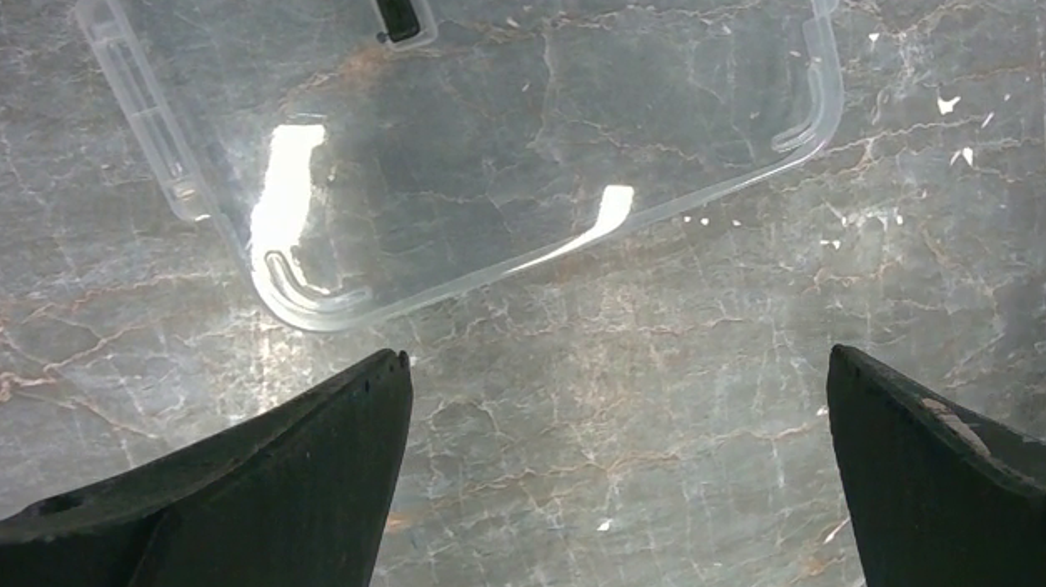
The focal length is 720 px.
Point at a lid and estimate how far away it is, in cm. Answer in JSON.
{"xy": [449, 70], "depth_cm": 24.5}
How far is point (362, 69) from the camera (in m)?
0.24
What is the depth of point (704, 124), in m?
0.28
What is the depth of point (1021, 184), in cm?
32.3
